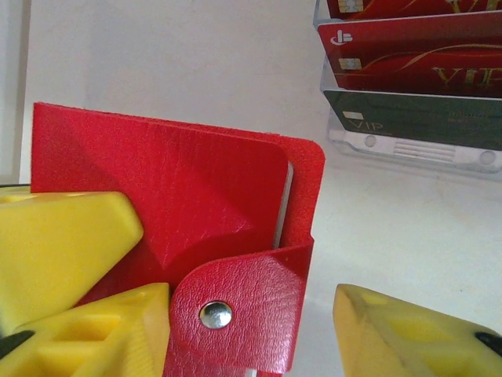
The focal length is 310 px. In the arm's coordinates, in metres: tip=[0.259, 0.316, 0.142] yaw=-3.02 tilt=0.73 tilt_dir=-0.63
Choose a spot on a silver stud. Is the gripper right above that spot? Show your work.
Silver stud: at (215, 316)
Going straight down, the gripper lands at: (253, 298)
Error right in the image: about -0.005 m
Error up in the image: about -0.002 m
Image right, in the arm's axes = (cos(yaw), sin(yaw)) = (cos(-3.02), sin(-3.02)) = (-0.993, -0.121)
Image up, in the arm's axes = (-sin(yaw), cos(yaw)) = (0.121, -0.993)
Move = error right * image right + error up * image up = -0.005 * (-0.993, -0.121) + (-0.002) * (0.121, -0.993) = (0.005, 0.003) m
Goal = tip + move = (0.259, 0.316) + (0.005, 0.003) = (0.264, 0.319) m
Distance to move = sqrt(0.005^2 + 0.003^2) = 0.006 m
Lined up (within 0.02 m)? 0.006 < 0.02, so yes
